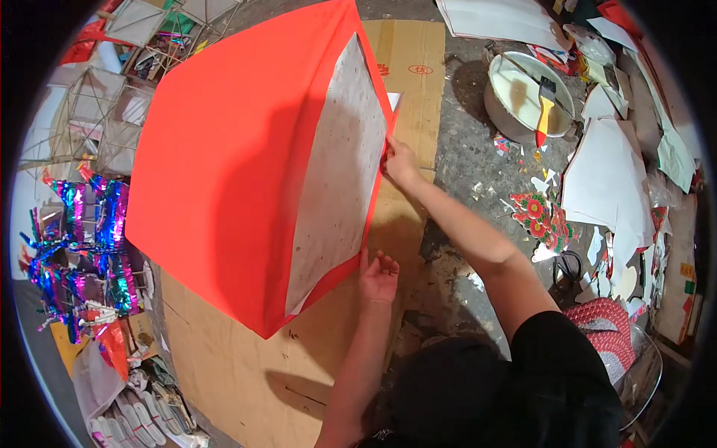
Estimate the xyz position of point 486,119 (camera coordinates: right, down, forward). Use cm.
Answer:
(29.4, -29.0, 42.4)

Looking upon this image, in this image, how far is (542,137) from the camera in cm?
28.2

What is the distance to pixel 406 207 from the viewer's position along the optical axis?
490mm

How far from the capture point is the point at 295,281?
21.9 cm

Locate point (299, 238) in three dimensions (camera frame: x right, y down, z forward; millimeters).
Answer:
(-59, -4, 210)

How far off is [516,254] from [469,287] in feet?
0.72

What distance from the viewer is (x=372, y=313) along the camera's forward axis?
0.40m

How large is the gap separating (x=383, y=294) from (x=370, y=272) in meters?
0.05

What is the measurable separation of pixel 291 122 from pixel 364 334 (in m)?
0.35

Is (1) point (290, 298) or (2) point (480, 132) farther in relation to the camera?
(2) point (480, 132)

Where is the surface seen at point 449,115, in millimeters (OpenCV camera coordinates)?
(205, -295, 448)

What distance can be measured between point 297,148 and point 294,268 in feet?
0.36

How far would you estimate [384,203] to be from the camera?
50.0cm

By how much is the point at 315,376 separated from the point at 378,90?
0.72 m

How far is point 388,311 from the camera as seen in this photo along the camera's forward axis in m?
0.40

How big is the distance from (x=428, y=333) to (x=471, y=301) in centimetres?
12.4

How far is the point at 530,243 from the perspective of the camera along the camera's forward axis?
1.382ft

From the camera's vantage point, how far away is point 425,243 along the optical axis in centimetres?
48.6

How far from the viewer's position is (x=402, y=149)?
41.3 cm
